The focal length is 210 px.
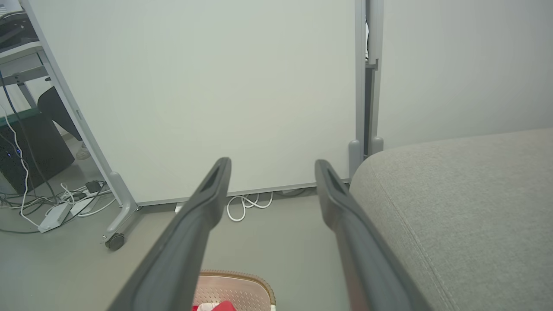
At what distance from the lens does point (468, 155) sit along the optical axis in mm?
354

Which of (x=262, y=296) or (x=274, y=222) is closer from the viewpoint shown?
(x=262, y=296)

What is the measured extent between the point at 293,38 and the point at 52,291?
114.4 cm

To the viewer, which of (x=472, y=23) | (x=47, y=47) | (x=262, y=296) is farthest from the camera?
(x=47, y=47)

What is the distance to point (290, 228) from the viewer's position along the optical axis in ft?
2.474

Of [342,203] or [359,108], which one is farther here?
[359,108]

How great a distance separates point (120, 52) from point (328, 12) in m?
0.640

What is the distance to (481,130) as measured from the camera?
0.711 meters

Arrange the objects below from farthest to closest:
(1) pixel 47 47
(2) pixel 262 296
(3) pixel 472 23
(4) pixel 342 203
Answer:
(1) pixel 47 47
(3) pixel 472 23
(2) pixel 262 296
(4) pixel 342 203

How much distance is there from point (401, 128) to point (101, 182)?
5.396 feet

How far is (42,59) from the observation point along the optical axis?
0.655 m

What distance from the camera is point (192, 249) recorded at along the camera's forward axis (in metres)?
0.067

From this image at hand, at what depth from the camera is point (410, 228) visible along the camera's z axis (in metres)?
0.278

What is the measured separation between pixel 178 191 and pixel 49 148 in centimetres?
143.1

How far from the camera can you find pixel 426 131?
2.376 feet

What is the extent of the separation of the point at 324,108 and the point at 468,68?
1.483 feet

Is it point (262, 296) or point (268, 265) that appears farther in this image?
point (268, 265)

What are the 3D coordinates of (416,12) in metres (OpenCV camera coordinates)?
(0.393, -0.394, 0.568)

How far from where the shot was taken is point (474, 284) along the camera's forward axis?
19.3 centimetres

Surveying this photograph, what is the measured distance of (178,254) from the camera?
62mm

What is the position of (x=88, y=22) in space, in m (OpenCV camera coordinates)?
(-0.566, -0.397, 0.607)

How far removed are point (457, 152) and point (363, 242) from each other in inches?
16.99

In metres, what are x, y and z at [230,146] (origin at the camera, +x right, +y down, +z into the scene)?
(-0.164, -0.026, 0.776)
